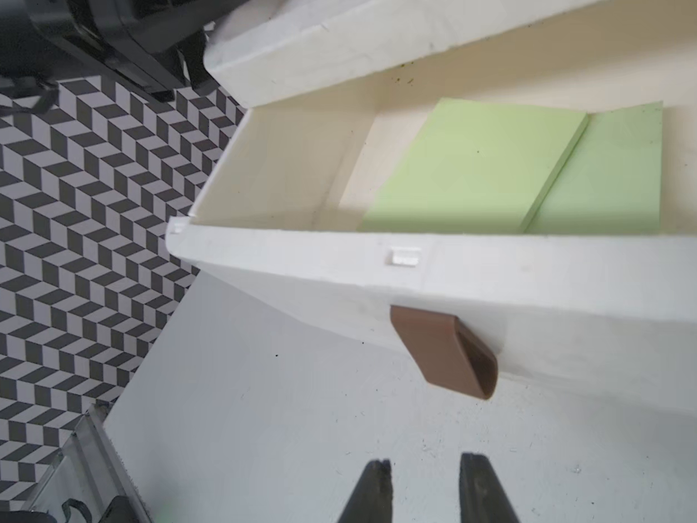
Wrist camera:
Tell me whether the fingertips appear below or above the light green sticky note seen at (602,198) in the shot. In the shot, the fingertips are below the light green sticky note seen at (602,198).
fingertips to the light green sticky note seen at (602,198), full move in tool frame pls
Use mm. You'd move 68 mm right, 46 mm up and 63 mm forward.
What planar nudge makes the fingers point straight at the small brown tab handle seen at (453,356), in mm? Needs 12 mm right and 19 mm up to point at the small brown tab handle seen at (453,356).
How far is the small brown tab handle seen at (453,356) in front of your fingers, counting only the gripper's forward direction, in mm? 17 mm from the fingertips.
